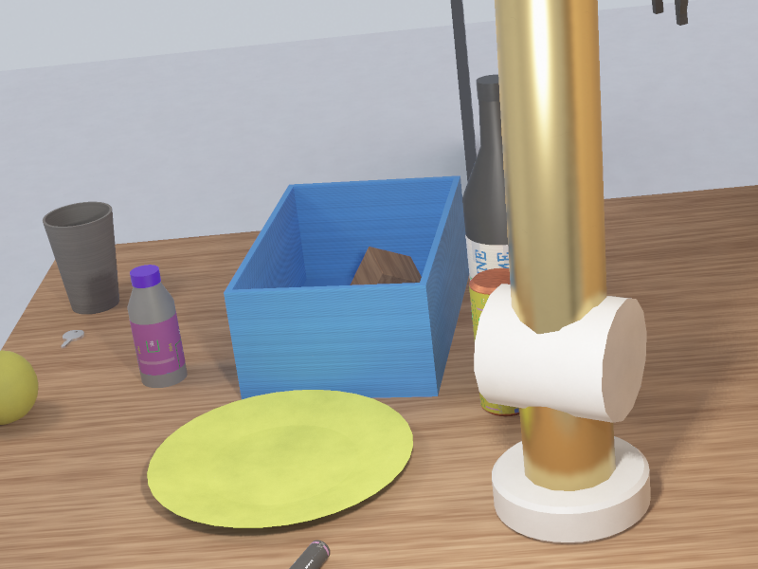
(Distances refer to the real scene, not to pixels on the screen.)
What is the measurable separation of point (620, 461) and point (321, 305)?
0.347 metres

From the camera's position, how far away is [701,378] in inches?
56.66

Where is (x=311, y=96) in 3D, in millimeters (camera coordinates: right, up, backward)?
(-238, 661, -5244)

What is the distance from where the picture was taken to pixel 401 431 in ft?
4.539

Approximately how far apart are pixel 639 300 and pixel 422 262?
263mm

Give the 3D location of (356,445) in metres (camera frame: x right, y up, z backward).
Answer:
(-0.021, -0.149, -1.387)

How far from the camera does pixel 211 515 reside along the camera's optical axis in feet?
4.224

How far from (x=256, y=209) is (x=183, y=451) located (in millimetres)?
2887

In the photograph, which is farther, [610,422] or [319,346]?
[319,346]

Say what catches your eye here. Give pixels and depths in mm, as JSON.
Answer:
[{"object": "bottle", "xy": [155, 329], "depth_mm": 1525}, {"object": "cup", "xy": [85, 254], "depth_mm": 1711}]

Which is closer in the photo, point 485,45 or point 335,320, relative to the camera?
point 335,320

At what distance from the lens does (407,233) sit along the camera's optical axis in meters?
1.720

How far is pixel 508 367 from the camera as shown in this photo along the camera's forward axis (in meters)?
1.180

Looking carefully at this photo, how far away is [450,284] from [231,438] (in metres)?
0.305

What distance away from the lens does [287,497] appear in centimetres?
131.7

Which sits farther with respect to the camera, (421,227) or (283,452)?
(421,227)

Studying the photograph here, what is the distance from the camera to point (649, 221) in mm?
1817

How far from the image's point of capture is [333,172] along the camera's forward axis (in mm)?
4476
